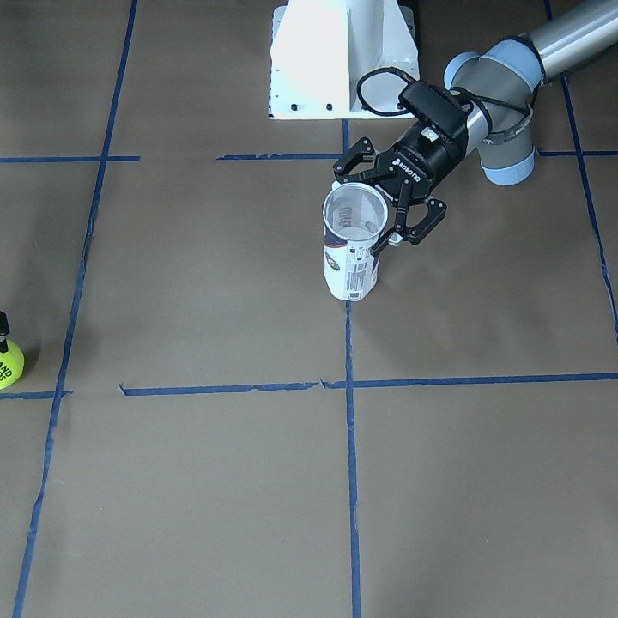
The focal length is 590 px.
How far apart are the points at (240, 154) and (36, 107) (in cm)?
36.5
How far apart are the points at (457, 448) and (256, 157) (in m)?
0.57
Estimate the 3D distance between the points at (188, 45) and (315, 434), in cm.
75.6
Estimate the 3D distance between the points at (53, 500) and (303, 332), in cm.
38.4
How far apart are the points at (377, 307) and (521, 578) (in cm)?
41.2
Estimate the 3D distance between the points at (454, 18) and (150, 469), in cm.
95.8
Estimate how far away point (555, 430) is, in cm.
81.9
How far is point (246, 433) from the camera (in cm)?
80.3
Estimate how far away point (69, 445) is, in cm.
78.1
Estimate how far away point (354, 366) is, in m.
0.84
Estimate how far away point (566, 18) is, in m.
0.86
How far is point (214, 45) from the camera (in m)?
1.08
